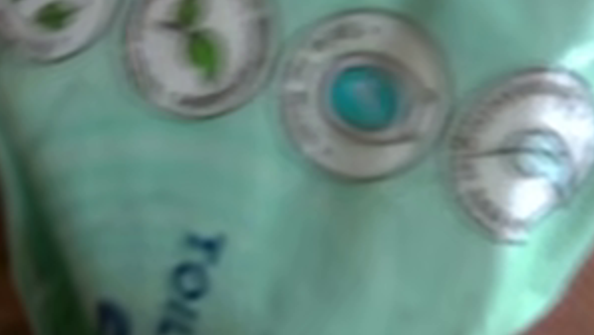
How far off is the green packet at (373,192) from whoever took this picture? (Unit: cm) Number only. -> 7.6
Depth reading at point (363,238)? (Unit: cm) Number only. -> 7.6
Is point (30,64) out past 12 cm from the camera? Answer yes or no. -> No
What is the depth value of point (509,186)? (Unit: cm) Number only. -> 7.7
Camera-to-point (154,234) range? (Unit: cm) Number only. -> 7.4
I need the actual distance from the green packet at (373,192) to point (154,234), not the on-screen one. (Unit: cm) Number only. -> 2.6
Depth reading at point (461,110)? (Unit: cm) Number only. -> 7.7
